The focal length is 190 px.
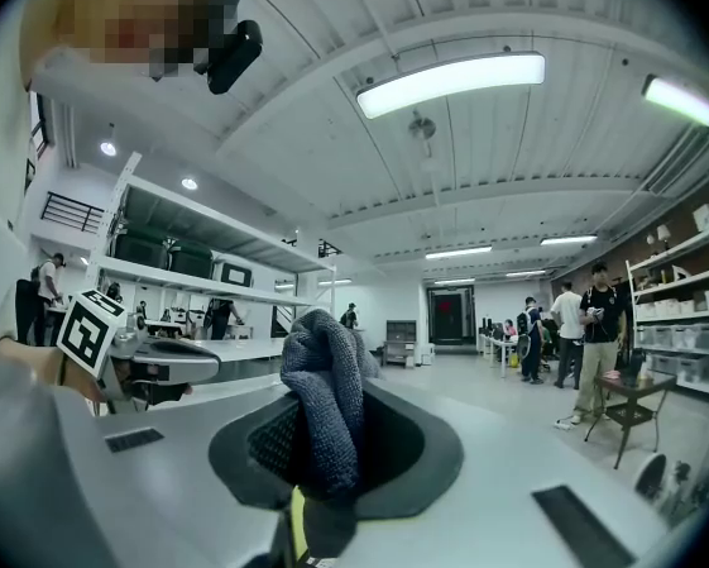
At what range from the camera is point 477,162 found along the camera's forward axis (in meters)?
1.741

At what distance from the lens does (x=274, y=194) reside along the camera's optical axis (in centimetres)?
211.5

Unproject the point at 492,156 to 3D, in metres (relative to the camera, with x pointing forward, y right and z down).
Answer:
(1.610, 1.517, -1.370)

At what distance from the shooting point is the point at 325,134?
1.528 m

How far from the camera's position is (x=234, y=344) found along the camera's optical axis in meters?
1.322

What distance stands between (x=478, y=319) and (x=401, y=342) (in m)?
2.725

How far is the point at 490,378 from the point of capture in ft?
11.154

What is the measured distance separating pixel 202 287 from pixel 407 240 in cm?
371.2

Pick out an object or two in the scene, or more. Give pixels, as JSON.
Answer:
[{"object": "cloth", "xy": [325, 397]}]

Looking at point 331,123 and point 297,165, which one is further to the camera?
point 297,165

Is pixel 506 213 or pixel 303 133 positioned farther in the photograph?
pixel 506 213

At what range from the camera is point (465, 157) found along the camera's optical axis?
170.0cm

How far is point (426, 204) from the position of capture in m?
2.367

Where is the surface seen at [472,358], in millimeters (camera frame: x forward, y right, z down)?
(5447, 3795, 2375)

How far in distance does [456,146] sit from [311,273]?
7.336 ft

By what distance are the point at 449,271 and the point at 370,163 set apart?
4397 millimetres

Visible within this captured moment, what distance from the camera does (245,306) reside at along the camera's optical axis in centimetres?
435.1

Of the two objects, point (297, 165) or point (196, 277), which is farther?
point (297, 165)
